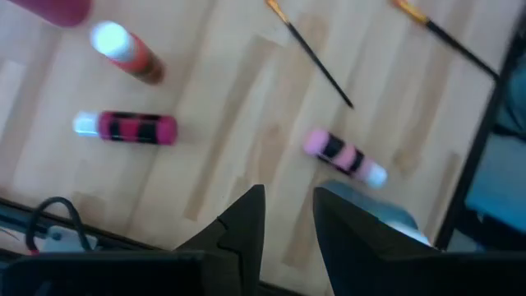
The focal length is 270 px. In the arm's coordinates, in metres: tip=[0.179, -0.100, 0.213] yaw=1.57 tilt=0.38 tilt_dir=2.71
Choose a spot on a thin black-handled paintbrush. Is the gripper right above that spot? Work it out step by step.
Thin black-handled paintbrush: pixel (306, 45)
Spot straight below the gripper: (245, 165)
Gap right in the picture ≈ 0.073 m
Gap up in the picture ≈ 0.145 m
Picture right, in the arm's axes = (cos(yaw), sin(yaw)) = (cos(1.57), sin(1.57)) = (0.001, 1.000)
Picture up, in the arm's axes = (-sin(yaw), cos(yaw)) = (-1.000, 0.001)
Move = gap right × picture right + gap up × picture up = 0.073 × (0.001, 1.000) + 0.145 × (-1.000, 0.001) = (-0.145, 0.073) m
Goal = tip + move = (0.179, -0.100) + (-0.145, 0.073) = (0.034, -0.027) m
Distance to move = √((-0.145)² + 0.073²) = 0.162 m
Lined up (within 0.02 m)? 0.162 ≥ 0.02, so no
